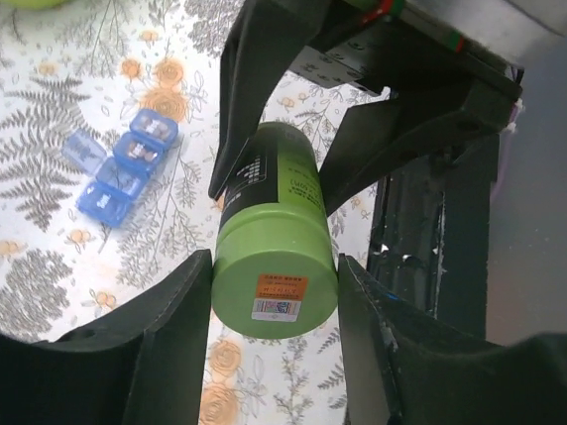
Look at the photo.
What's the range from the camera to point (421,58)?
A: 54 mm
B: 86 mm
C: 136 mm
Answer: C
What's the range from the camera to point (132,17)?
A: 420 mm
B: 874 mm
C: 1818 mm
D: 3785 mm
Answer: A
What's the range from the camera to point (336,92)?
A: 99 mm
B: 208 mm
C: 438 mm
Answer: C
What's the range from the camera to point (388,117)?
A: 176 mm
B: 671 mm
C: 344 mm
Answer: A
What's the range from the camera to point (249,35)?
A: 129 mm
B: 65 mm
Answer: A
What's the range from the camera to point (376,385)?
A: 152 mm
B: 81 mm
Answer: B
